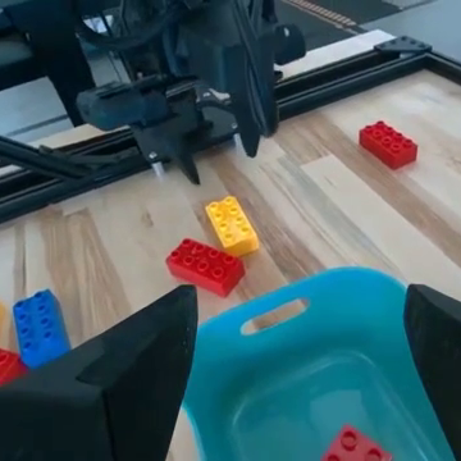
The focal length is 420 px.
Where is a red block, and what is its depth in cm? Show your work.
Location: (200, 264)
Edges: (171, 252), (238, 281)
Size in pixels = √((238 - 171)² + (281 - 252)²) = 73 px
Actual size ≈ 6.8 cm
Depth = focal length × actual size / size in pixels = 420 × 6.8 / 73 = 39.1 cm
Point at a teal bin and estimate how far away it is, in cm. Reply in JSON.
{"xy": [307, 377], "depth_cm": 28.9}
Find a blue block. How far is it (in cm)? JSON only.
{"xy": [44, 343], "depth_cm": 32.1}
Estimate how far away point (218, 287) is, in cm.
35.1
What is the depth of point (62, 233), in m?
0.446
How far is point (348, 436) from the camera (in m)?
0.244
